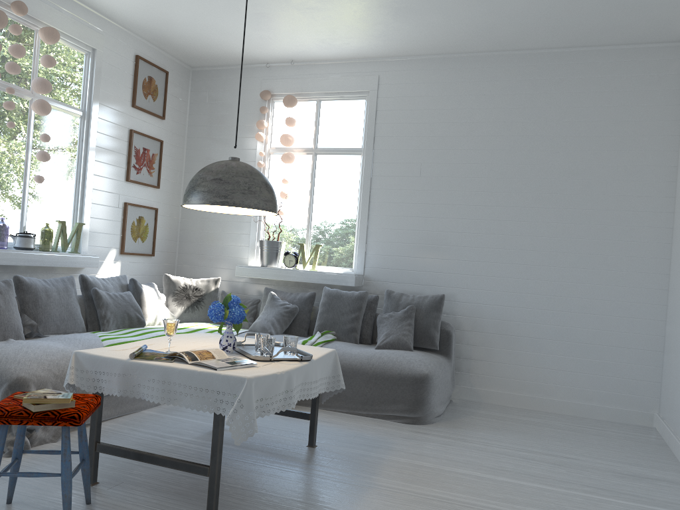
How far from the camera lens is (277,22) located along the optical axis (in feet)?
19.3

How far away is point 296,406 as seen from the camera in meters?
5.35

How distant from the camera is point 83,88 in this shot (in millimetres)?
5958

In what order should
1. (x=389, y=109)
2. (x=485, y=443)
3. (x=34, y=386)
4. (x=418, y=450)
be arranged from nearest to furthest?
(x=34, y=386)
(x=418, y=450)
(x=485, y=443)
(x=389, y=109)

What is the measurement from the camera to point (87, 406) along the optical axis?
275 cm

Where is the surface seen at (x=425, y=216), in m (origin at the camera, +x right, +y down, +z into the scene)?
(0.93, -0.54, 6.44)

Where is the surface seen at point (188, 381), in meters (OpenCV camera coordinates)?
(-0.76, 0.58, 2.97)

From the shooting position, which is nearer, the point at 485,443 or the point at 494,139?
the point at 485,443

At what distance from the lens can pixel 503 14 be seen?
17.4 feet

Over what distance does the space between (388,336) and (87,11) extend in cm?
438

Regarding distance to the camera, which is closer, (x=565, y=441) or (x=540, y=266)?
(x=565, y=441)

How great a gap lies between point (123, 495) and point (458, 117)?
4922 millimetres

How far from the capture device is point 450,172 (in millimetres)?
6359

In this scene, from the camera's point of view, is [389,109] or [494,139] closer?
[494,139]

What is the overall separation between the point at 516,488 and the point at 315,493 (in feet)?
4.22

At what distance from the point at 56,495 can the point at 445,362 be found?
3.73 m

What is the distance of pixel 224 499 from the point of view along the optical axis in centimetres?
317

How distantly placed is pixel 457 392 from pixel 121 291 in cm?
361

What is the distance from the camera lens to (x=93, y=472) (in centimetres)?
321

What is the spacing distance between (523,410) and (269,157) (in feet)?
13.4

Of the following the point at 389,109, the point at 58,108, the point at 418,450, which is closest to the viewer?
the point at 418,450

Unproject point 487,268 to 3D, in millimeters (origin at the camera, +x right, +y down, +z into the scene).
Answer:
(1556, 31, 6199)

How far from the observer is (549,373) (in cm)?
596
